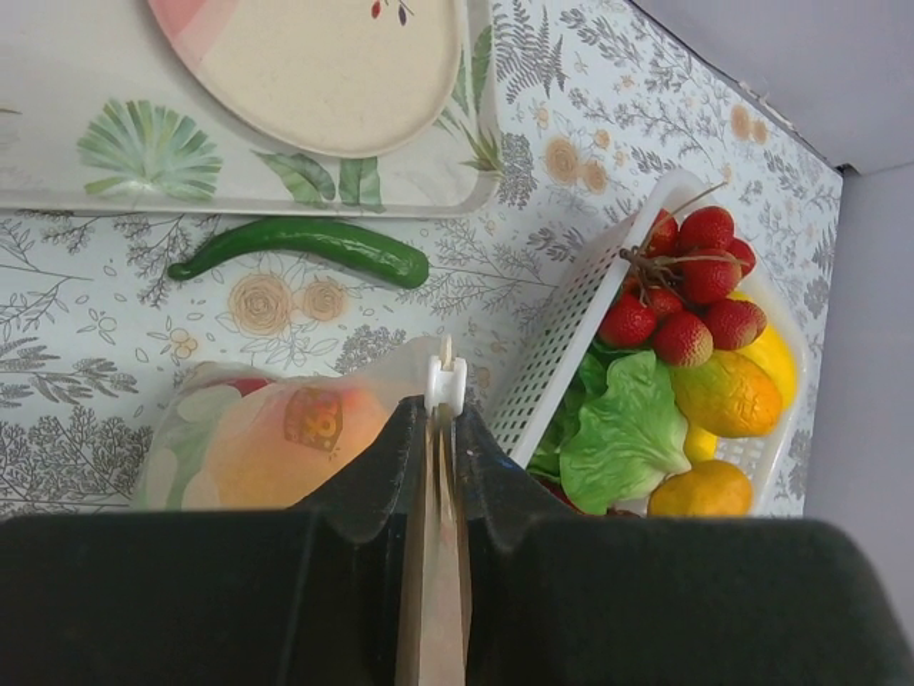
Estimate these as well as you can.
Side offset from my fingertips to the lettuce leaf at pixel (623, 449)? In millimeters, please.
right by 124 millimeters
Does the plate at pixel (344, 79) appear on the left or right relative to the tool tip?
left
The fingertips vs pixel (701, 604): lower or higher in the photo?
higher
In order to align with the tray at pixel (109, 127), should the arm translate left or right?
left
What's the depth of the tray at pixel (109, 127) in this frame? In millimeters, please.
300 millimeters
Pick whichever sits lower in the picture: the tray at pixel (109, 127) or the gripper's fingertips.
the gripper's fingertips
